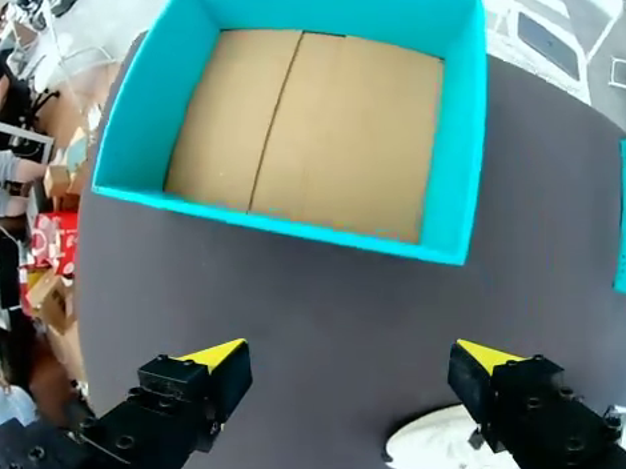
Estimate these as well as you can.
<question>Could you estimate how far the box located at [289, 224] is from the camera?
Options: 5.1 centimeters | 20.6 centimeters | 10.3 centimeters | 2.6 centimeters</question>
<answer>20.6 centimeters</answer>
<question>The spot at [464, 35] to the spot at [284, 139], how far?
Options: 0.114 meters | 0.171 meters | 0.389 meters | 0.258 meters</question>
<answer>0.258 meters</answer>
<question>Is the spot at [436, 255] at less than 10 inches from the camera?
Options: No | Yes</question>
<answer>Yes</answer>
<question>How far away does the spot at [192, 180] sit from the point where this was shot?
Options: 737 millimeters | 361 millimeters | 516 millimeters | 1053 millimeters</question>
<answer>361 millimeters</answer>
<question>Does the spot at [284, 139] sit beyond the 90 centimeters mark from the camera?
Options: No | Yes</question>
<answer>No</answer>
